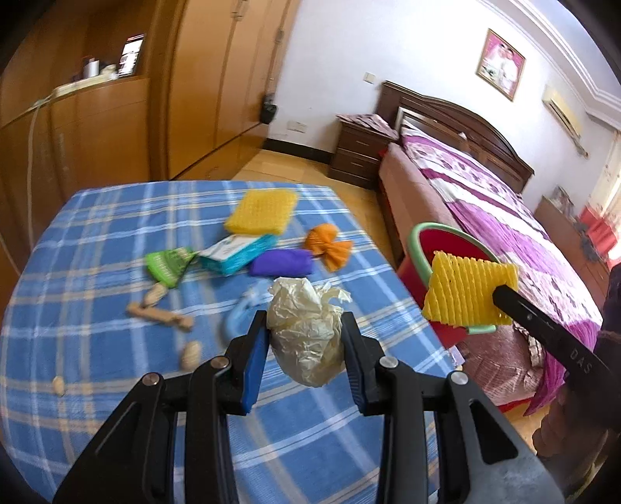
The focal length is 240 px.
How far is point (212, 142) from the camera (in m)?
1.00
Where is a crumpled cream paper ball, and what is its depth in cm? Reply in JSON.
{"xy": [309, 330], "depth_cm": 9.4}
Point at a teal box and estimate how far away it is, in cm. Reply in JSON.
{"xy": [237, 252], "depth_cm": 24.9}
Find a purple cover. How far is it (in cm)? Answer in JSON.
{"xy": [505, 217], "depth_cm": 109.2}
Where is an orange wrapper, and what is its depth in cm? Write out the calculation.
Location: (330, 248)
Endpoints: (310, 229), (346, 261)
Apparent span = √((346 − 310)² + (261 − 229)²) = 48 px
Real span ≈ 6.5 cm
Distance = focal length × real span ÷ apparent span = 240 × 6.5 ÷ 48 = 32.5 cm
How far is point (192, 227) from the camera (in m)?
0.31
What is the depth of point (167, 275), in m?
0.23
